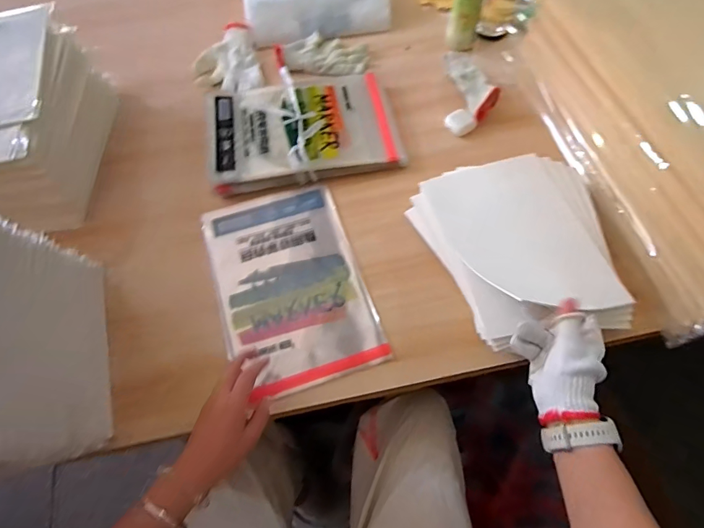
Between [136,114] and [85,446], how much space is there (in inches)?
23.20

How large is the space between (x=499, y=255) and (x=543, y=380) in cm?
20.3

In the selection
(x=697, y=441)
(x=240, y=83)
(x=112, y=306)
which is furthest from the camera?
(x=697, y=441)

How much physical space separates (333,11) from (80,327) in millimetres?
758

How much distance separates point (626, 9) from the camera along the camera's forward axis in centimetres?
66.9

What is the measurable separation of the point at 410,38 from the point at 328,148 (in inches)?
14.33

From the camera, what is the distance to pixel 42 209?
2.110 ft

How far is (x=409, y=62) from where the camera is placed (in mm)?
836

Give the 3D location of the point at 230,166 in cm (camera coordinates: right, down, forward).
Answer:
(-20.6, -16.6, 70.0)

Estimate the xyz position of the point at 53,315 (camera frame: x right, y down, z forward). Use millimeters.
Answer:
(-376, 65, 522)

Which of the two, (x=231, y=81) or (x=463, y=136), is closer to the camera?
(x=463, y=136)

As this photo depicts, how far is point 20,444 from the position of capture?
40.3 cm

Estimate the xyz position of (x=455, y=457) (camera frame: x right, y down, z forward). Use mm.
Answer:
(151, 282, 604)

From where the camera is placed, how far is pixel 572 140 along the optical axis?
0.647 metres

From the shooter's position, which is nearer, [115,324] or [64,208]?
[115,324]

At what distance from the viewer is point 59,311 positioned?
534 mm

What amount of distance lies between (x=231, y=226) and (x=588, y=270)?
0.537 m

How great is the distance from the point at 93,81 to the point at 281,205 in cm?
42.4

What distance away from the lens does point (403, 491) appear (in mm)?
567

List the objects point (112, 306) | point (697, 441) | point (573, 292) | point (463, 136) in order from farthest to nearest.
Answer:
point (697, 441), point (463, 136), point (112, 306), point (573, 292)

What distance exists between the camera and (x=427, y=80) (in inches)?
31.69

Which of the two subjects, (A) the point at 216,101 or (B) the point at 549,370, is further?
(A) the point at 216,101

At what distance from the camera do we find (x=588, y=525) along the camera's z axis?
0.371 meters
